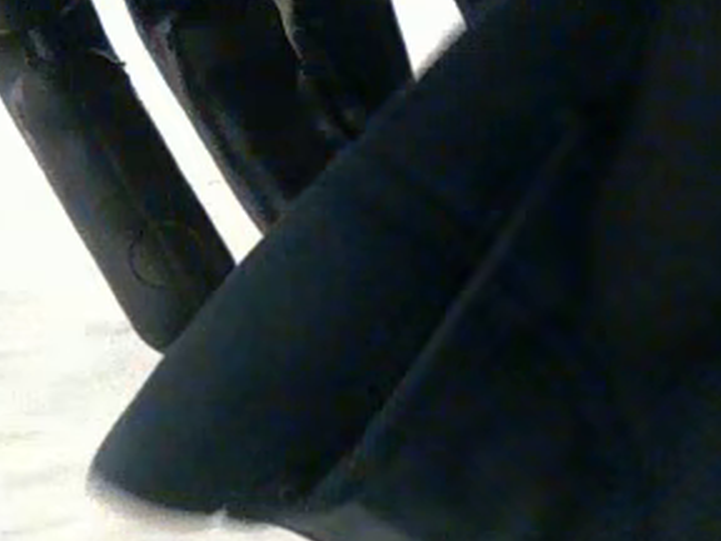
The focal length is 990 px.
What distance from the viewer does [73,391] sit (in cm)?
59.9

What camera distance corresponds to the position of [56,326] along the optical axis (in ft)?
2.019

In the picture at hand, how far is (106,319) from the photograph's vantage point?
2.060ft

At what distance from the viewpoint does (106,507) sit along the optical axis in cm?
57.2

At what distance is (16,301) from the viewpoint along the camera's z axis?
614mm

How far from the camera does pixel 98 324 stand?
2.051 feet

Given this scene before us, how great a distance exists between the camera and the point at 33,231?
0.640 m
